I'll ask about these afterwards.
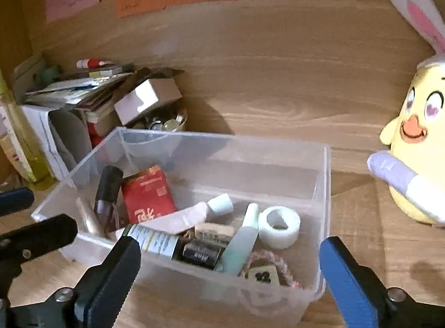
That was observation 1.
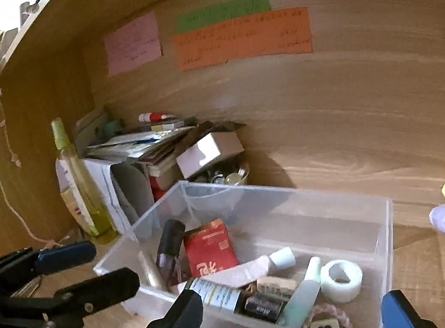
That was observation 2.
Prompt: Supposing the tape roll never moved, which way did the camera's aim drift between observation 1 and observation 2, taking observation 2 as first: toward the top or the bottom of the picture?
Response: the bottom

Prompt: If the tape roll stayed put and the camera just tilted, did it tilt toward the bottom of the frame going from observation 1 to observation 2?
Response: no

